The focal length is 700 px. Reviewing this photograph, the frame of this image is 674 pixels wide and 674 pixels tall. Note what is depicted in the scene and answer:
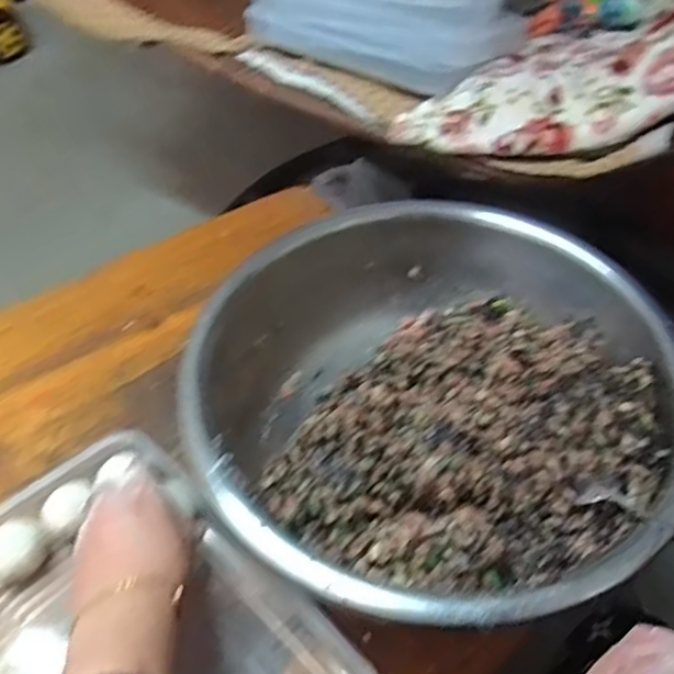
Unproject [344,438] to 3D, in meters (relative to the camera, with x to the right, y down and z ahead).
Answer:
(0.007, 0.083, 0.581)

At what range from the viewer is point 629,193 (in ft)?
4.997

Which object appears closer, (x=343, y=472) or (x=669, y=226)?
(x=343, y=472)

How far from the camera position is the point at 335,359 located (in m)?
0.689

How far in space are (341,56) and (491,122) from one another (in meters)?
0.266

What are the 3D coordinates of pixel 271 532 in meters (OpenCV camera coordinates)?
(-0.039, 0.120, 0.445)

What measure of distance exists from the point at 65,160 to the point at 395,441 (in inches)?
60.54

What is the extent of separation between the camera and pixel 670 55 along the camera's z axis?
67.5cm

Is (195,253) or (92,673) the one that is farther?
(195,253)

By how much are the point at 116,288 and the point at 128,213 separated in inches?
38.29

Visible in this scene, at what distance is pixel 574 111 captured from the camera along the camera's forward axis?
754 millimetres

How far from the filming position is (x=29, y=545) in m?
0.554

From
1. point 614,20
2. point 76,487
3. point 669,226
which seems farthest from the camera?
point 669,226

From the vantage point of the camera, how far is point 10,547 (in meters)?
0.550

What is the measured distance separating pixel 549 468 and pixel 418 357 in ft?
0.597

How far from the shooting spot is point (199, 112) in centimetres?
159.2

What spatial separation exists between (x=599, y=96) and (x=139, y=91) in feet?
3.906

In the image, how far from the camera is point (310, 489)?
1.817ft

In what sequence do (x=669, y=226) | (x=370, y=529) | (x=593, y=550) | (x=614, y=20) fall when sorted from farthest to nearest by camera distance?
(x=669, y=226), (x=614, y=20), (x=370, y=529), (x=593, y=550)

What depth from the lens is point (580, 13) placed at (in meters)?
0.944

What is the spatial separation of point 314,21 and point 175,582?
796mm

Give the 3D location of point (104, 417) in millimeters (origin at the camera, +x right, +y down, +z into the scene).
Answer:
(-207, 72, 661)

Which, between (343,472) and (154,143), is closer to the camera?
(343,472)
